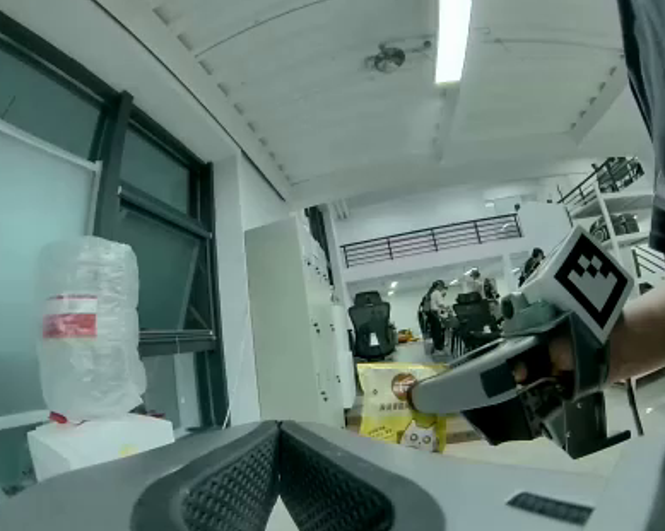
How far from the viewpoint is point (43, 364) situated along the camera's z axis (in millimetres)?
340

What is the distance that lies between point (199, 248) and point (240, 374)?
3.456 ft

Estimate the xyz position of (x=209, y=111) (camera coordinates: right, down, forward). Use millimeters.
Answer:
(-901, -1243, 1751)

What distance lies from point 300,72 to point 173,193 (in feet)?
4.638

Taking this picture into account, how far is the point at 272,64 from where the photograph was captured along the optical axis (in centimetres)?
171.8

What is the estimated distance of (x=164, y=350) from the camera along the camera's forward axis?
123.3cm

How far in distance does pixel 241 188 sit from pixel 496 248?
790.8 cm

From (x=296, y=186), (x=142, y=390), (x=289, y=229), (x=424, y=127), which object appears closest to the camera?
(x=142, y=390)

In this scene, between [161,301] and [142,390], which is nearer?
[142,390]

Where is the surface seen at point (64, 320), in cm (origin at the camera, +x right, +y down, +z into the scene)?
(-59.9, 10.9, 38.1)

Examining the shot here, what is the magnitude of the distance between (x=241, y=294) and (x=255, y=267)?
0.230m

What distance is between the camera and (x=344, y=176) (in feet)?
11.269

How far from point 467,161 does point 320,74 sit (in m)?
2.300

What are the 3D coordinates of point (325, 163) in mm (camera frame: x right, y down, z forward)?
(-58, -1271, 3166)

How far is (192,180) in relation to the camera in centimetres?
209.5

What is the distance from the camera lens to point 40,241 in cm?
68.1

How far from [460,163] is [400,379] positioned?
12.457ft

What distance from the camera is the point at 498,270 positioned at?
7594 mm

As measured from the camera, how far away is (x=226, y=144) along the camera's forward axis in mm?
2044

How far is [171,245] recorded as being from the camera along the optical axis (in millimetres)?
1627

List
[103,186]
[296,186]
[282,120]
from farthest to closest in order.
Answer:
[296,186] > [282,120] > [103,186]

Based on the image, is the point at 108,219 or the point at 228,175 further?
the point at 228,175

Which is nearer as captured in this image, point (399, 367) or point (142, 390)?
point (399, 367)
